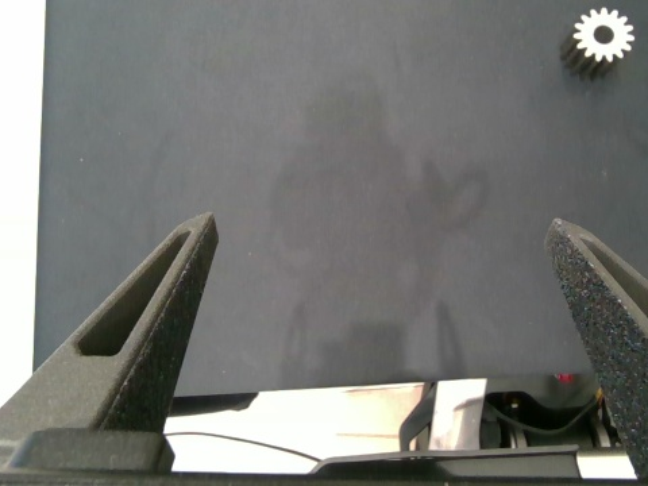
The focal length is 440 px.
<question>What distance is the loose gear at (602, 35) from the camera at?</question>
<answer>31.5 centimetres.</answer>
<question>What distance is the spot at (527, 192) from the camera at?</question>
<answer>32.6 centimetres.</answer>
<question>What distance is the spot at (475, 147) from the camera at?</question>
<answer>33.4 centimetres.</answer>
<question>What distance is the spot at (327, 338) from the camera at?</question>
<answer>32.7 centimetres.</answer>
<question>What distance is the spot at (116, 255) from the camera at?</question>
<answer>35.0 centimetres.</answer>
